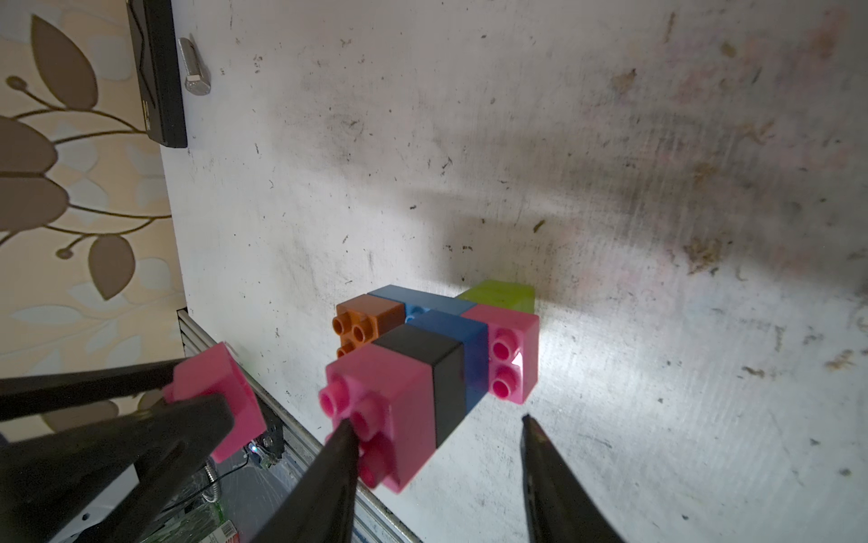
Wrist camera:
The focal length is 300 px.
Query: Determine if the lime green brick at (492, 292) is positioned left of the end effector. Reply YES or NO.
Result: NO
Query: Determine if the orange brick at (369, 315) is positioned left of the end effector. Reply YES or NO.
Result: YES
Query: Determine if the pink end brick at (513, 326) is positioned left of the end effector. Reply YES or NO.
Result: NO
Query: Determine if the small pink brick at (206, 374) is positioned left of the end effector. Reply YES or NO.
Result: YES
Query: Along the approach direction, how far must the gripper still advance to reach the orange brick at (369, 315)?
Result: About 6.5 cm
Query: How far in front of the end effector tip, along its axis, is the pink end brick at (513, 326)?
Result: About 4.8 cm
